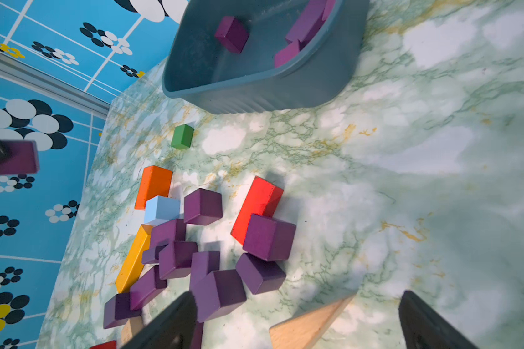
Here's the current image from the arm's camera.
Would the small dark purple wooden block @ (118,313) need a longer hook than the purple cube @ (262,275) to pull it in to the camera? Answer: yes
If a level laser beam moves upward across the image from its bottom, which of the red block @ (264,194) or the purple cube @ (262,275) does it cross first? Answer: the purple cube
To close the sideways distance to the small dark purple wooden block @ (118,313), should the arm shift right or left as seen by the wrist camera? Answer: left
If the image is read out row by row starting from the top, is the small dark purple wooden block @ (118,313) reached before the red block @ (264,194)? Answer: no
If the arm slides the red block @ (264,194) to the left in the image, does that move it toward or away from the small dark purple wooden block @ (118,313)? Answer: toward
